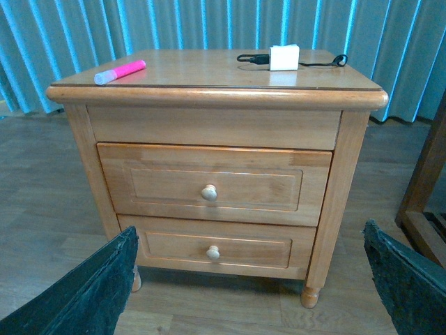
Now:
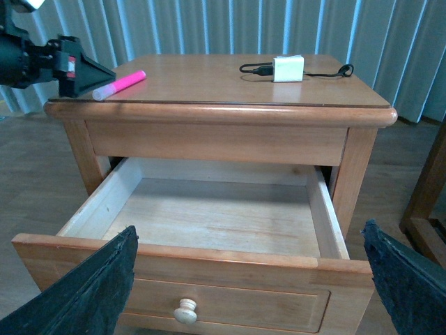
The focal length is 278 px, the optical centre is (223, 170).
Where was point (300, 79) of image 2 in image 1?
[296, 68]
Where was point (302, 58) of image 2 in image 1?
[297, 47]
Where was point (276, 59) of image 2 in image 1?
[272, 48]
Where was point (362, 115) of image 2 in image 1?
[355, 98]
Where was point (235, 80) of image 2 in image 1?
[233, 69]
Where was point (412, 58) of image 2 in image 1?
[407, 58]
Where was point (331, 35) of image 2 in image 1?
[327, 36]
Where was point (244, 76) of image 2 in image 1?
[241, 66]
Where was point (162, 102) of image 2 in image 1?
[162, 87]
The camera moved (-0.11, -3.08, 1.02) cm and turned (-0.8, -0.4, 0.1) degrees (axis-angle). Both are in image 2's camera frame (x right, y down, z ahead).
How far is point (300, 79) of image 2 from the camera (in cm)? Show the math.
Match in image 1: (296, 68)
Lens distortion: small
With the camera's turn undone = (296, 68) rotated by (0.8, 0.4, -0.1) degrees = (298, 63)
Disparity in y = 63 - 79 = -16 px
Pixels from centre = 63 - 170 = -107 px
Depth = (focal length * move down - pixels from centre * move ahead) / disparity = (278 * (-3.08) - (-107) * 1.02) / (-16) = (-856.24 - (-109.14)) / (-16) = -747.1 / (-16) = 46.7 cm
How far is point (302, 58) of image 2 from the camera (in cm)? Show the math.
Match in image 1: (297, 47)
Lens distortion: small
With the camera's turn undone = (297, 47) rotated by (0.8, 0.4, -0.1) degrees = (299, 42)
Disparity in y = 42 - 58 = -16 px
Pixels from centre = 42 - 170 = -128 px
Depth = (focal length * move down - pixels from centre * move ahead) / disparity = (278 * (-3.08) - (-128) * 1.02) / (-16) = (-856.24 - (-130.56)) / (-16) = -725.68 / (-16) = 45.4 cm
